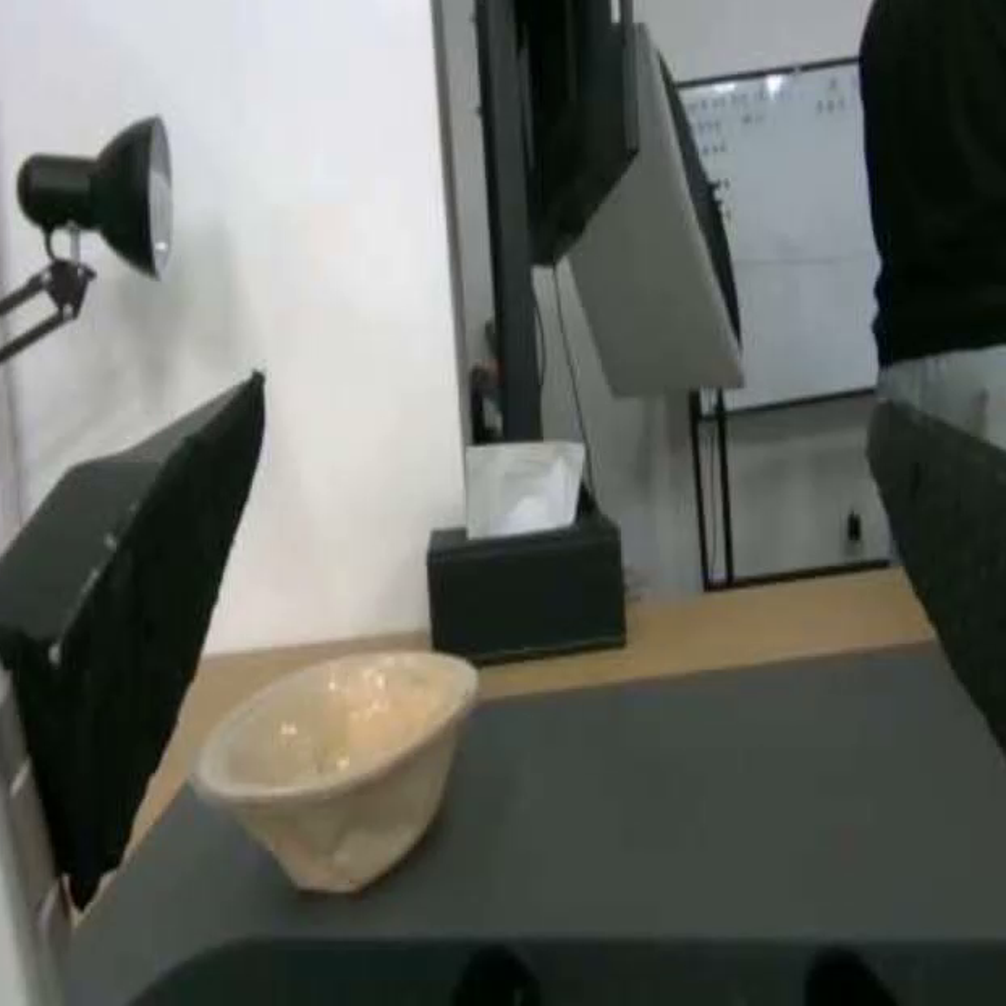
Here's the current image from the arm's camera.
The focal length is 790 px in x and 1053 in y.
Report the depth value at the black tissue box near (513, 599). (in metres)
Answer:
0.799 metres
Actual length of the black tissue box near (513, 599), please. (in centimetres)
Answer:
19.4 centimetres
